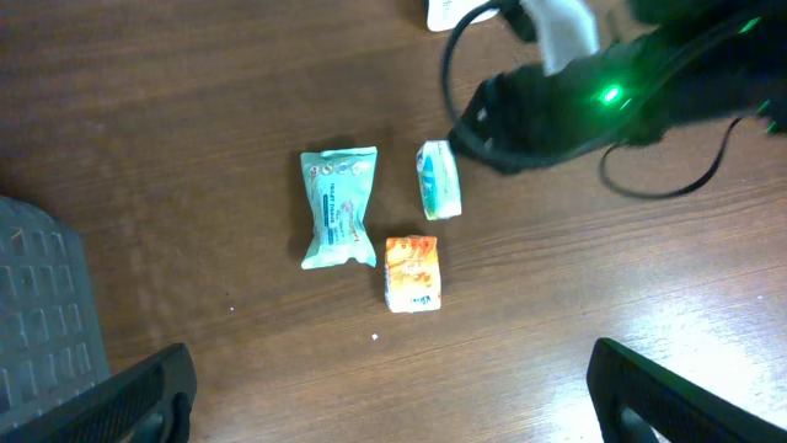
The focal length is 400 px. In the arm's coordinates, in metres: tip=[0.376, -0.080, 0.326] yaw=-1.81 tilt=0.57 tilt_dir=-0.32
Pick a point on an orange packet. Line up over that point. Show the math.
Orange packet: at (413, 295)
Spot straight below the gripper: (376, 288)
Gap right in the picture ≈ 0.037 m
Gap up in the picture ≈ -0.005 m
Picture right, in the arm's axes = (cos(yaw), sin(yaw)) = (cos(-1.81), sin(-1.81)) = (-0.237, -0.972)
Picture up, in the arm's axes = (-sin(yaw), cos(yaw)) = (0.972, -0.237)
Move = gap right · picture right + gap up · picture up = 0.037 · (-0.237, -0.972) + (-0.005) · (0.972, -0.237) = (-0.014, -0.035) m
New position = tip + move = (0.376, -0.080) + (-0.014, -0.035) = (0.362, -0.115) m
Distance to move = √((-0.014)² + (-0.035)²) = 0.038 m
Lined up to begin with (within 0.02 m)? 0.038 ≥ 0.02, so no
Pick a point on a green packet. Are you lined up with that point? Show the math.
Green packet: at (337, 171)
Spot straight below the gripper: (376, 288)
Gap right in the picture ≈ -0.041 m
Gap up in the picture ≈ 0.116 m
Picture right, in the arm's axes = (cos(yaw), sin(yaw)) = (cos(-1.81), sin(-1.81)) = (-0.237, -0.972)
Picture up, in the arm's axes = (-sin(yaw), cos(yaw)) = (0.972, -0.237)
Move = gap right · picture right + gap up · picture up = -0.041 · (-0.237, -0.972) + 0.116 · (0.972, -0.237) = (0.122, 0.012) m
New position = tip + move = (0.376, -0.080) + (0.122, 0.012) = (0.498, -0.068) m
Distance to move = √(0.122² + 0.012²) = 0.123 m
Lined up (within 0.02 m)? 0.123 ≥ 0.02, so no
